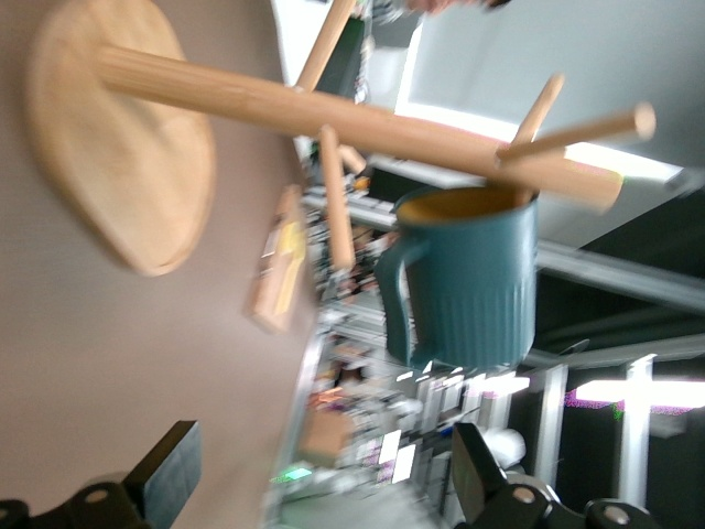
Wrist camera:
Along the camera's viewing axis, the rack seen at (120, 143) is 256 millimeters out.
The distance of the cup seen at (473, 280) from point (252, 443) is about 1051 millimeters.
The distance separating point (180, 81) and the rack seen at (120, 143) is roughly 65 millimeters.
The z-distance from the camera to the cup seen at (473, 280) is 213 millimeters.
The distance between the lens and point (275, 354) is 1114 millimeters.
